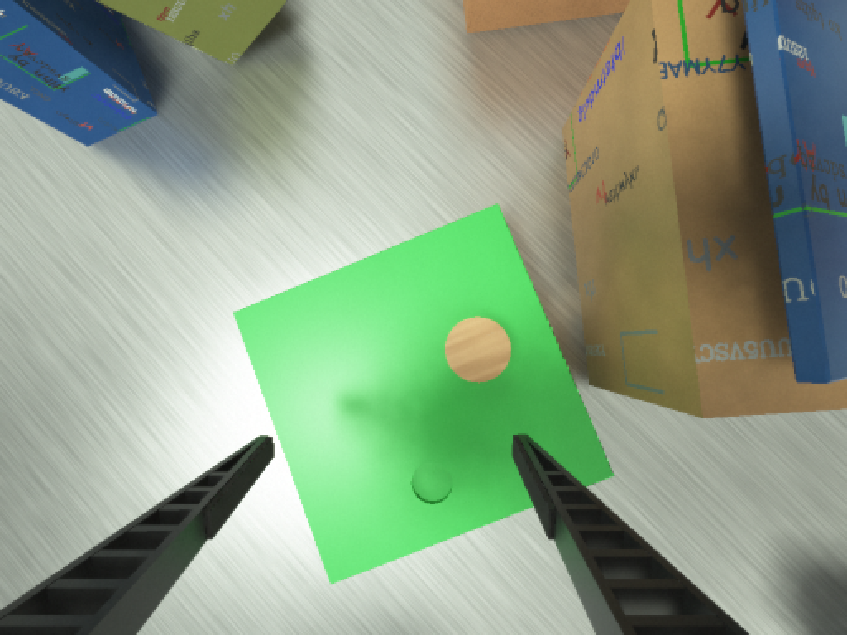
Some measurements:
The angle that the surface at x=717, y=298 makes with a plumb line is 90 deg.
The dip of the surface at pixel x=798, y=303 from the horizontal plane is 60 deg.
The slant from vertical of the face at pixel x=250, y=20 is 0 deg.
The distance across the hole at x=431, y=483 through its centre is 0.6 inches.
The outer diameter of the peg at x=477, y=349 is 1.0 inches.
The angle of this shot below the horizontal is 85 deg.
